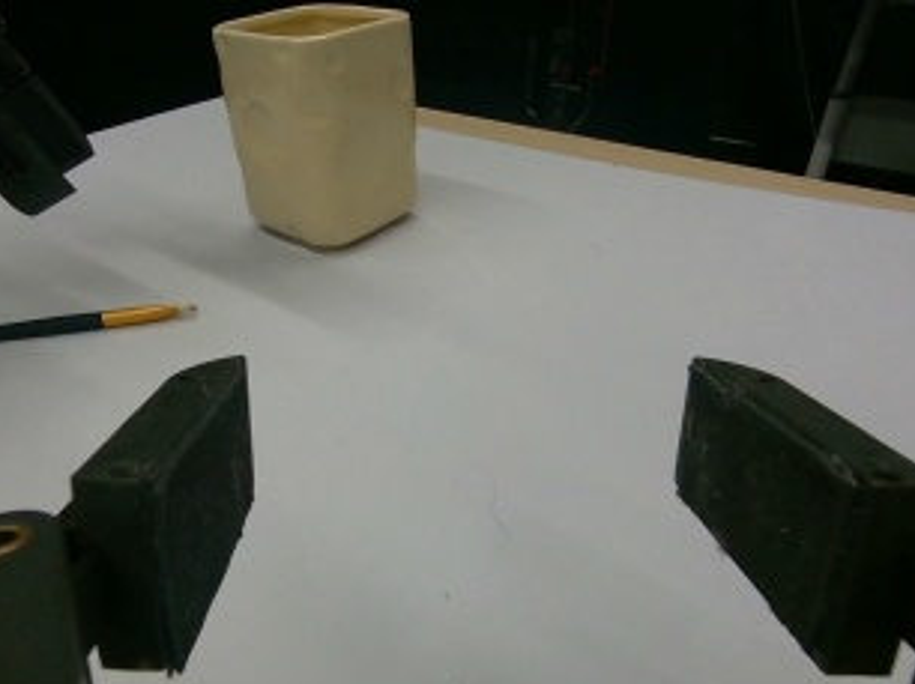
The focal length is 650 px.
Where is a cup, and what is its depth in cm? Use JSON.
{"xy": [321, 120], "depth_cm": 30.6}
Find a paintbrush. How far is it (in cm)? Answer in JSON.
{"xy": [22, 327], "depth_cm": 29.8}
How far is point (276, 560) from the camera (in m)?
0.192
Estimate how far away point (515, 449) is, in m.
0.225
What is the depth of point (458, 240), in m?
0.357
